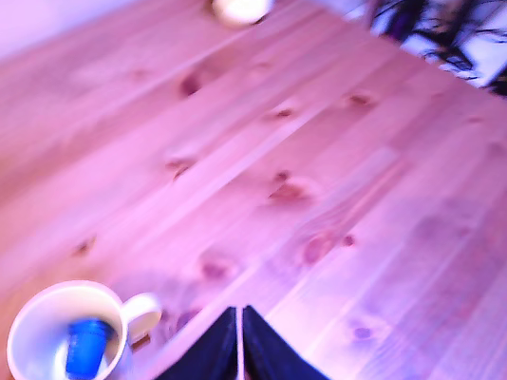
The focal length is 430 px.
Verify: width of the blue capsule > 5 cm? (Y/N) N
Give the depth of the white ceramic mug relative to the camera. 32.5 cm
